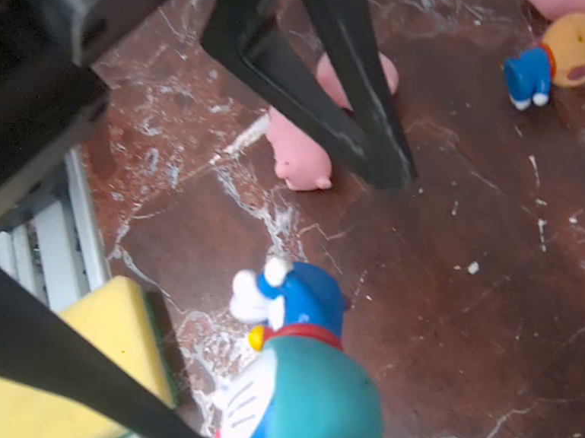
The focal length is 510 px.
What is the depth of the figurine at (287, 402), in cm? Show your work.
Actual size: about 2.6 cm
Opposite edges: (219, 426), (367, 376)
Size in the image = sqrt((367 - 219)^2 + (426 - 376)^2) = 156 px
Depth = focal length * actual size / size in the image = 510 * 2.6 / 156 = 8.5 cm
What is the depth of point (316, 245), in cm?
26.4
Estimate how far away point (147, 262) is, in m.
0.300
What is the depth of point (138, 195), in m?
0.318
